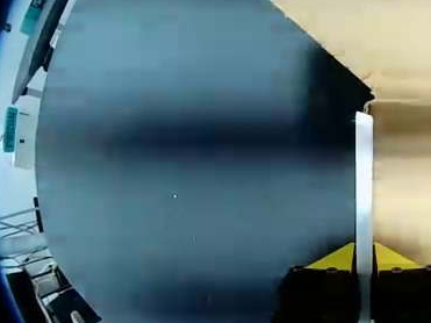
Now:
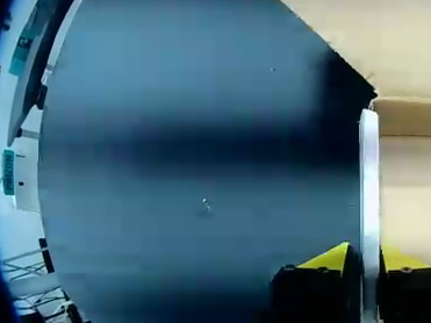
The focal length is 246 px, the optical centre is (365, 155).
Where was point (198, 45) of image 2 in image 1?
[183, 38]
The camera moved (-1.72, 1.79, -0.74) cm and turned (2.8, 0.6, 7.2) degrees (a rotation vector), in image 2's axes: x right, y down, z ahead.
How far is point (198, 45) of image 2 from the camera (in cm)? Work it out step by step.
In image 1: (183, 38)
Lens distortion: too large to triangulate
Depth by eye ≈ 12.4 cm
